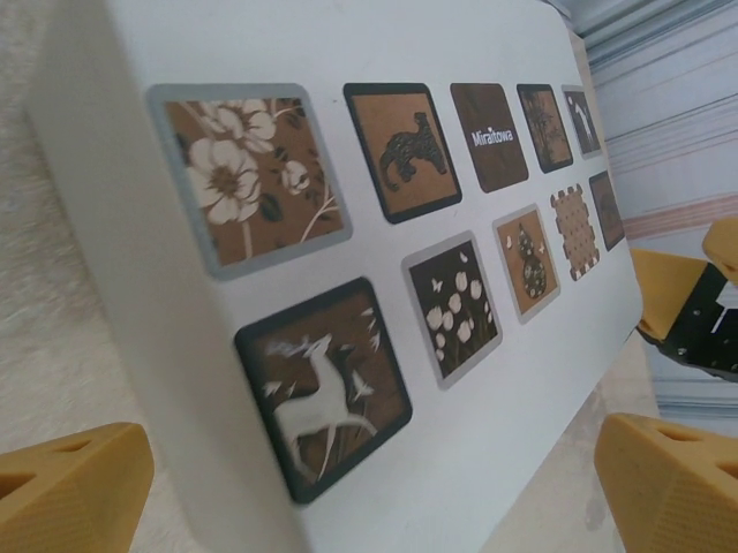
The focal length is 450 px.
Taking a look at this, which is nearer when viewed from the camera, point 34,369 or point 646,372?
point 34,369

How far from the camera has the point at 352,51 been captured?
4.73 inches

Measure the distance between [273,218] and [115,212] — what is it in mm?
44

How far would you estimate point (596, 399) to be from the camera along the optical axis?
39.1 cm

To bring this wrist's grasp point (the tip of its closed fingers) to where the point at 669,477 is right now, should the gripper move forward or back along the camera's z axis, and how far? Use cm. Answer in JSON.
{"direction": "back", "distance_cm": 2.1}

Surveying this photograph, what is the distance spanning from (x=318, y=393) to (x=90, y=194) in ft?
0.270

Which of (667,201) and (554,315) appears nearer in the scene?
(554,315)

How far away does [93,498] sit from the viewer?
0.077m

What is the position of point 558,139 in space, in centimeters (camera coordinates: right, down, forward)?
(9.0, -6.2, 20.6)

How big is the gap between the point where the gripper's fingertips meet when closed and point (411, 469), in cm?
2.3

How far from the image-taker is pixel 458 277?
135 mm

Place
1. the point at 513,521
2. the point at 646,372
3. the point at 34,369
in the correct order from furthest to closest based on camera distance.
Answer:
the point at 646,372, the point at 513,521, the point at 34,369

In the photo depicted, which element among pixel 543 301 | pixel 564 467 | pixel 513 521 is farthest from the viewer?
pixel 564 467

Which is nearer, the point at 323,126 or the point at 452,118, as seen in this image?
the point at 323,126

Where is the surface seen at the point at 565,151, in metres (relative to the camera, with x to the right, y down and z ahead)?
(0.095, -0.057, 0.210)

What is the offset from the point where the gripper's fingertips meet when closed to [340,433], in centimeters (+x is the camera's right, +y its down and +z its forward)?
(-0.6, 0.0, 0.3)

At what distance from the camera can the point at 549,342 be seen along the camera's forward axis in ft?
0.551

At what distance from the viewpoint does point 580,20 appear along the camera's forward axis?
1.917ft

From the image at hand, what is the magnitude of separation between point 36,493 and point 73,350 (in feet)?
0.281

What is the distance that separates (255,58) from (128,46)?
0.087 feet

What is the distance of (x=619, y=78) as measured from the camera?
56.5 cm

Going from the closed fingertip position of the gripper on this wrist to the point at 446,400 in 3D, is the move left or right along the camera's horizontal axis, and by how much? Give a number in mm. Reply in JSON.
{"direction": "right", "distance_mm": 22}

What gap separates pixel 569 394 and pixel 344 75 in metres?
0.141

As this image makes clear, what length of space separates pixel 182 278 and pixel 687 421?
638 millimetres

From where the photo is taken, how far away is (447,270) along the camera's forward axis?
0.434 feet

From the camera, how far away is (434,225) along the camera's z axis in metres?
0.132

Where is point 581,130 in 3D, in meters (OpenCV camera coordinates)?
(0.112, -0.073, 0.229)
